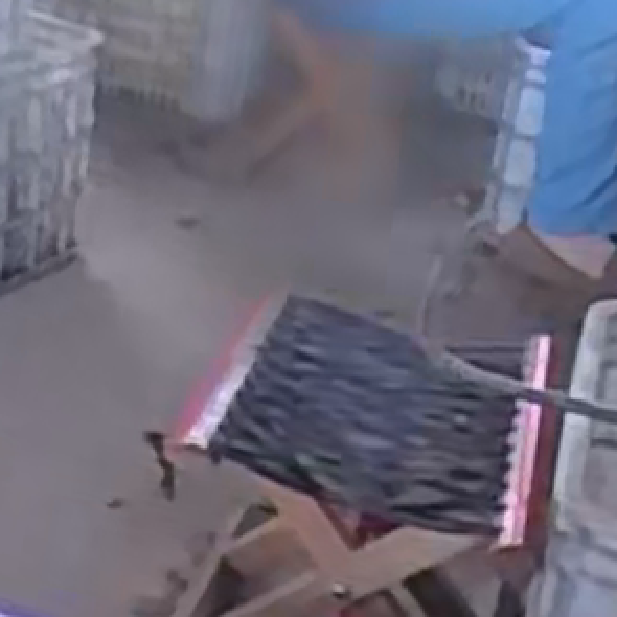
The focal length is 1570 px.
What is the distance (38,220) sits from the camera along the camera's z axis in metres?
1.796

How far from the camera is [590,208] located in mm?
2078

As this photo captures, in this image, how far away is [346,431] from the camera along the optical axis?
1140 mm

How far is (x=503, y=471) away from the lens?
1.110m

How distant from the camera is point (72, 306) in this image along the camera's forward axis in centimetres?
170.3

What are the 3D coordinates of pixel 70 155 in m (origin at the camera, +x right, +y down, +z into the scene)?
(-0.270, -0.174, 1.767)

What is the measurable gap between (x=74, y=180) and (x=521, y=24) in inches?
23.40

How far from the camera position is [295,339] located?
125.5cm

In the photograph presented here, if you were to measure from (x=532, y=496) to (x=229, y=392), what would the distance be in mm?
218

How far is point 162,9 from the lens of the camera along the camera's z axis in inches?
92.31

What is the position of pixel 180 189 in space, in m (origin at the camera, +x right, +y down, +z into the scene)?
(-0.177, -0.166, 2.181)

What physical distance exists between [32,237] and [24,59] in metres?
0.219

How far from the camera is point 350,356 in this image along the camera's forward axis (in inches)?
49.14

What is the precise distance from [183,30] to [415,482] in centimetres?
138.8

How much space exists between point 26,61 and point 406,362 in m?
0.675

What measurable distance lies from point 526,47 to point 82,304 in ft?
2.208

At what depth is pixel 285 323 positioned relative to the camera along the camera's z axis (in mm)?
1286

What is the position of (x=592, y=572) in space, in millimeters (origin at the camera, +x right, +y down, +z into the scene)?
(180, 168, 1038)
